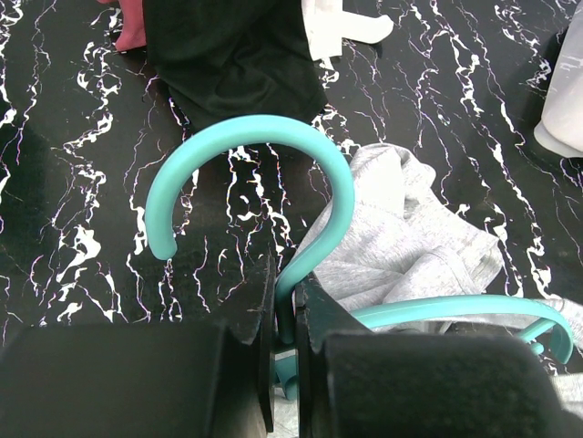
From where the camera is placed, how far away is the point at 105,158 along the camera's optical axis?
390 mm

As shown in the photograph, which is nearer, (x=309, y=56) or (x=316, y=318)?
(x=316, y=318)

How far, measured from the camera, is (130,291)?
1.099ft

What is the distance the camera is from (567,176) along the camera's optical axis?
43.4 centimetres

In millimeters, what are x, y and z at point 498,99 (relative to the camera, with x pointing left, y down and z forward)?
(-280, -167, 478)

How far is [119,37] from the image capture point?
446 millimetres

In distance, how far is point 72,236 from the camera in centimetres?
35.1

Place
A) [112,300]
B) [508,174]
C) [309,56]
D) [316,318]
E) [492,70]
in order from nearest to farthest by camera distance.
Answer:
1. [316,318]
2. [112,300]
3. [508,174]
4. [309,56]
5. [492,70]

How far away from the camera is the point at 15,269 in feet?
1.094

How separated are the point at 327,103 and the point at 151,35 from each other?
214 mm

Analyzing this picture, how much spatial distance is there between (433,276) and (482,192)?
0.624 ft

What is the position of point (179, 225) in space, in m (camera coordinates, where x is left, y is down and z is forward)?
(0.116, 0.004, 0.366)

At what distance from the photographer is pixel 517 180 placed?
0.426 m

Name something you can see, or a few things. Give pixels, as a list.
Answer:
- thin teal plastic hanger (265,137)

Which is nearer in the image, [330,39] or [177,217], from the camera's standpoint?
[177,217]

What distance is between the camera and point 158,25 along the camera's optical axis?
368 mm

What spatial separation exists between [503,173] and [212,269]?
0.359 meters

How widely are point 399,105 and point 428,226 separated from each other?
0.565ft
